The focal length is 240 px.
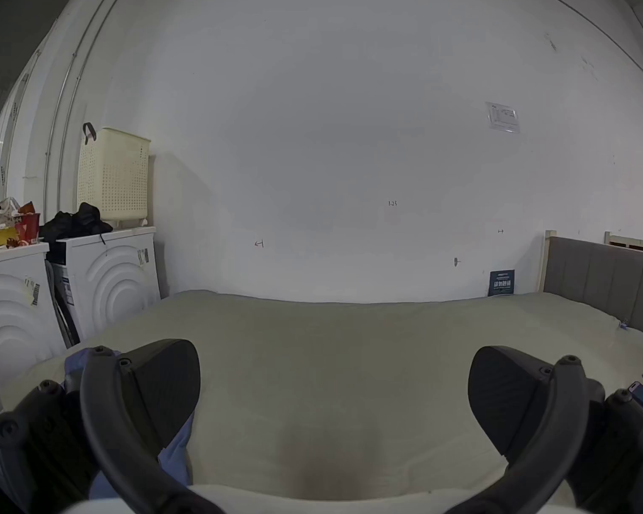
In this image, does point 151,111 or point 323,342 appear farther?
point 151,111

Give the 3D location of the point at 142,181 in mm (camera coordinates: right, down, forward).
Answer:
(-997, -388, 1048)

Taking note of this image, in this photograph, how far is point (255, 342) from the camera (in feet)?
2.431

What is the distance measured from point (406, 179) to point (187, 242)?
118.6 cm

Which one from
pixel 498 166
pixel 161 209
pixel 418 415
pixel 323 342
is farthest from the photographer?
pixel 161 209

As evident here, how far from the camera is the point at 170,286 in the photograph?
1.266 metres

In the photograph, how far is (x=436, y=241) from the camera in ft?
3.501

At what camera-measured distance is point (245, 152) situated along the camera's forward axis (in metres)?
1.075

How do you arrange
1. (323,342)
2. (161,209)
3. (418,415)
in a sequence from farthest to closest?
(161,209) > (323,342) > (418,415)

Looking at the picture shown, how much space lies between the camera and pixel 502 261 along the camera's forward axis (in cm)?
104.7

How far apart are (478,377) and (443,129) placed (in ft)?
4.026

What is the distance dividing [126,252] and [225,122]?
0.813 m

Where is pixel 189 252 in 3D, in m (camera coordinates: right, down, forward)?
(-0.730, -0.011, 1.210)

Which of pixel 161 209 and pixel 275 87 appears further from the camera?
pixel 161 209

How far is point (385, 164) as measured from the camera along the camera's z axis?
1.023 m

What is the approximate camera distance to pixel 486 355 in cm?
7.3

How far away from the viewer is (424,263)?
3.579 feet

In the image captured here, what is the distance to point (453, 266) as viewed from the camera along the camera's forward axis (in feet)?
3.546

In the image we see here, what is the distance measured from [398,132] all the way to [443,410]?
1091mm

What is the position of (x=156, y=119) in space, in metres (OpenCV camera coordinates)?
(-1.029, -0.802, 1.084)

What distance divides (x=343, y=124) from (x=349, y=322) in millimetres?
877

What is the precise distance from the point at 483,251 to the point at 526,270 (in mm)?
352

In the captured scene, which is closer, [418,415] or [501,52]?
[418,415]
